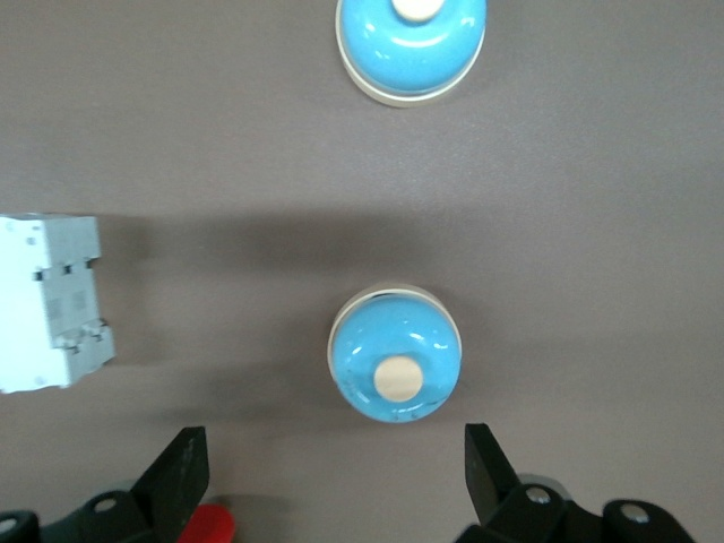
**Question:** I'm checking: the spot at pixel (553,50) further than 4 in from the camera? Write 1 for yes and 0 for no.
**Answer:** 1

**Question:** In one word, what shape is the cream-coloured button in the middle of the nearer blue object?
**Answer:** Round

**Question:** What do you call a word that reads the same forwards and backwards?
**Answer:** A palindrome

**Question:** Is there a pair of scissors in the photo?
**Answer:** No, there are no scissors in view.

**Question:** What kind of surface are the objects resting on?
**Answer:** They are on a plain, smooth greyish-brown surface.

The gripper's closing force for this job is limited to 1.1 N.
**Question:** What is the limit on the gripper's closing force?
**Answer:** The closing force is limited to 1.1 N.

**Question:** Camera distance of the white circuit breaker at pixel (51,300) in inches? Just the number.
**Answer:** 7.4

